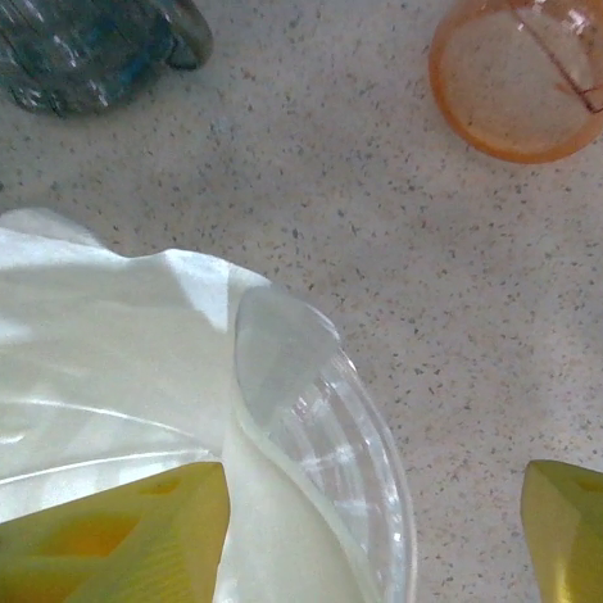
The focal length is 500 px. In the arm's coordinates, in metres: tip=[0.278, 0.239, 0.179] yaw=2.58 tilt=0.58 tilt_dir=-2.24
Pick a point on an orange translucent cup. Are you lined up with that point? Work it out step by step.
Orange translucent cup: pixel (533, 64)
Where the gripper would land: (350, 404)
Error right in the picture ~ 0.104 m
Error up in the picture ~ 0.188 m
Picture right, in the arm's axes = (cos(yaw), sin(yaw)) = (cos(2.58), sin(2.58)) = (-0.846, 0.533)
Picture up, in the arm's axes = (-sin(yaw), cos(yaw)) = (-0.533, -0.846)
Move = error right * picture right + error up * picture up = 0.104 * (-0.846, 0.533) + 0.188 * (-0.533, -0.846) = (-0.188, -0.104) m
Goal = tip + move = (0.278, 0.239) + (-0.188, -0.104) = (0.090, 0.135) m
Distance to move = sqrt((-0.188)**2 + (-0.104)**2) = 0.215 m
Lined up (within 0.02 m)? 0.215 >= 0.02, so no
